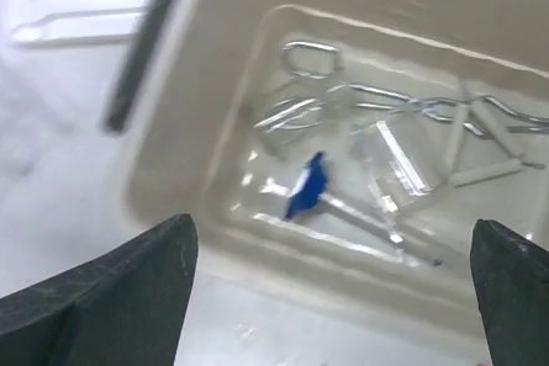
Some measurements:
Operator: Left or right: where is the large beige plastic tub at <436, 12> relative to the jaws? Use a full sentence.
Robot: The lateral correction needed for the large beige plastic tub at <436, 12> is to the right.
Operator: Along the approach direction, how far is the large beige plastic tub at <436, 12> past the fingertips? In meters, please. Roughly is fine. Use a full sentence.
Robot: The forward distance from the fingertips along the approach axis to the large beige plastic tub at <436, 12> is 0.23 m.
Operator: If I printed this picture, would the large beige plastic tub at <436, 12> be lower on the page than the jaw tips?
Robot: No.
